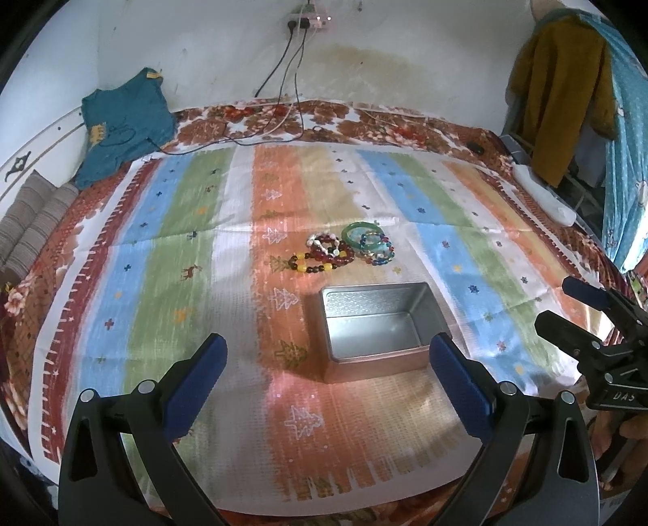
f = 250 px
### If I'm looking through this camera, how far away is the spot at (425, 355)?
0.247 m

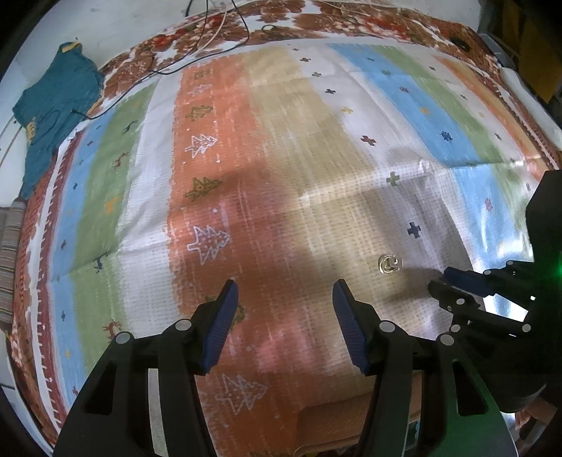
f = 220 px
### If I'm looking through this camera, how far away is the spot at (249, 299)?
0.170 m

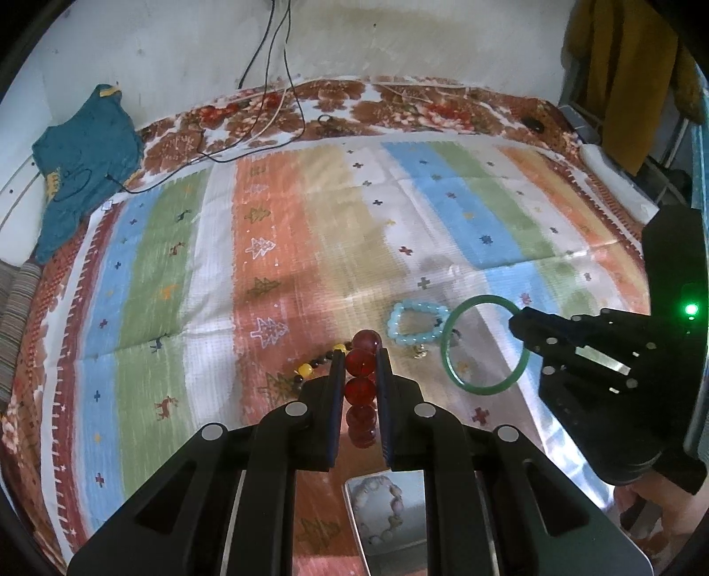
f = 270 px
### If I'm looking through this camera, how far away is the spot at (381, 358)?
0.111 m

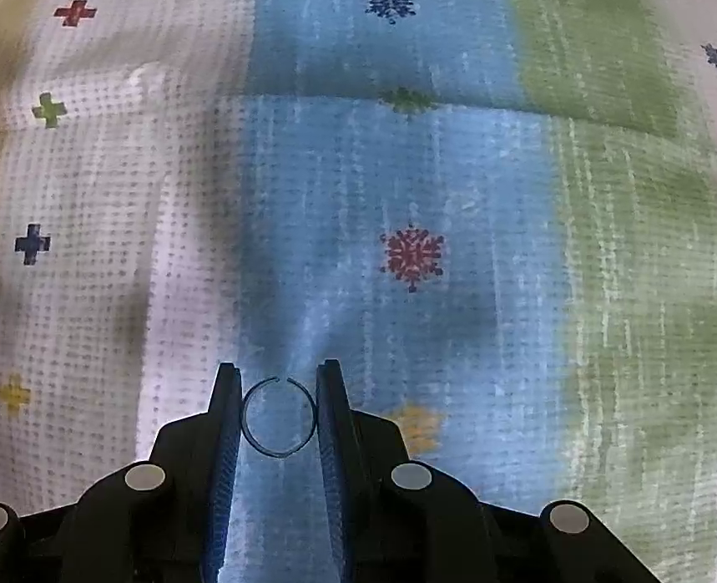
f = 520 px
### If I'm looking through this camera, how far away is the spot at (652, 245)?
0.182 m

